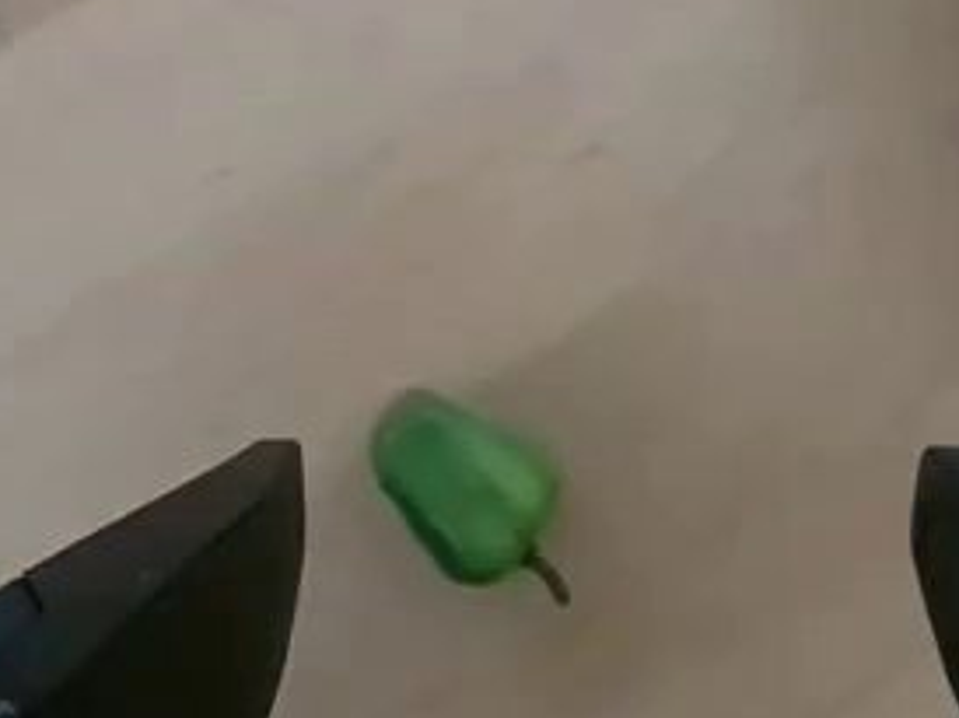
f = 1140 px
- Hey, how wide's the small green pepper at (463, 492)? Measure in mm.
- About 36 mm.
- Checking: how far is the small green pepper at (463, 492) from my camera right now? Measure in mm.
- About 198 mm.
